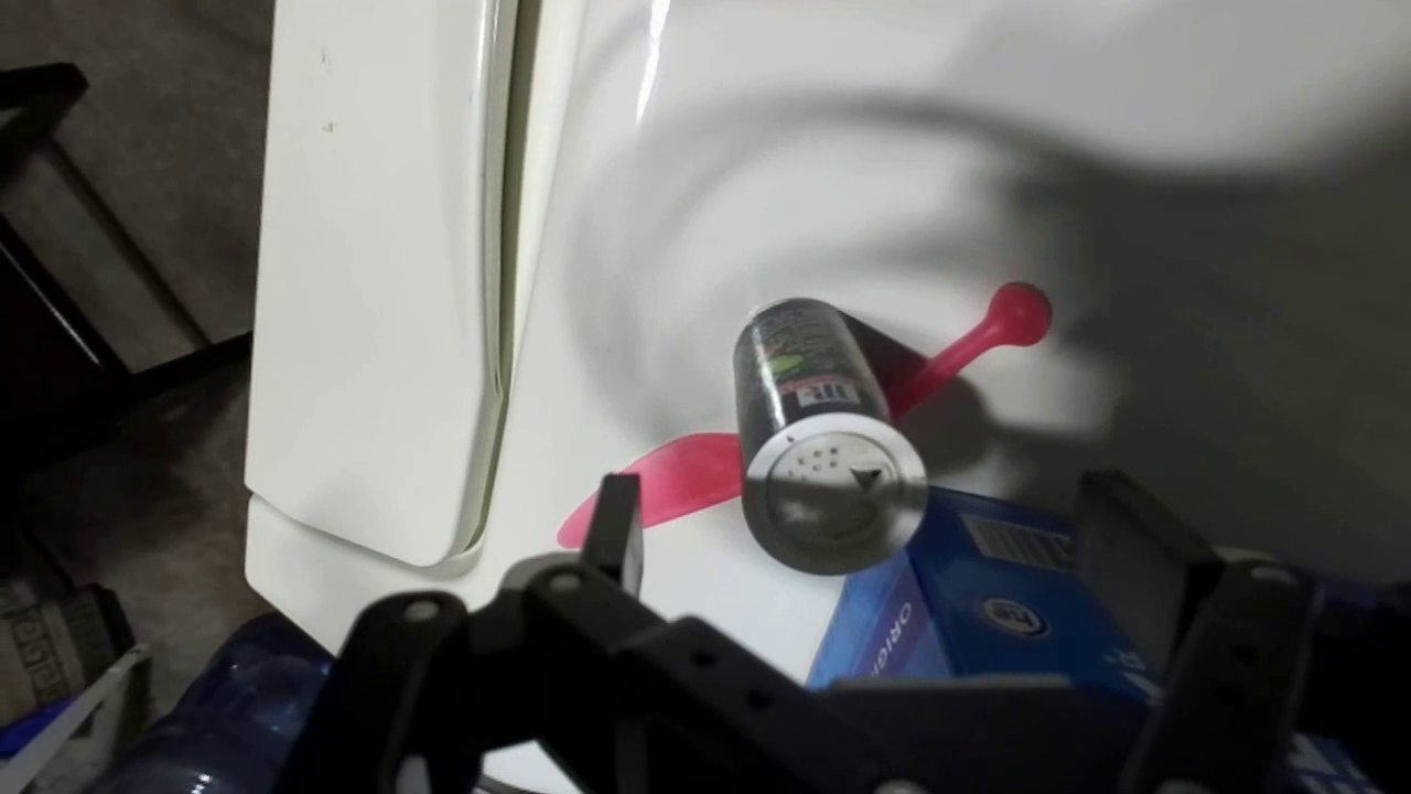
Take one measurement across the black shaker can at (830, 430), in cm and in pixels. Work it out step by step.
Actual size ≈ 3.5 cm
Edge pixels: (744, 476), (885, 401)
Size in the image = √((885 - 744)² + (476 - 401)²) = 160 px
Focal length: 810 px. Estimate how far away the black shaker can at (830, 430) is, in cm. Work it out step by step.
Depth = focal length × actual size / size in the image = 810 × 3.5 / 160 = 17.7 cm
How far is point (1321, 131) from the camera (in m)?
0.229
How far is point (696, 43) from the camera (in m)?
0.236
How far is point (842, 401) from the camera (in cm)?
17.3
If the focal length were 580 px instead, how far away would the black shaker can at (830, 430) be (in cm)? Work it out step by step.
Depth = focal length × actual size / size in the image = 580 × 3.5 / 160 = 12.7 cm
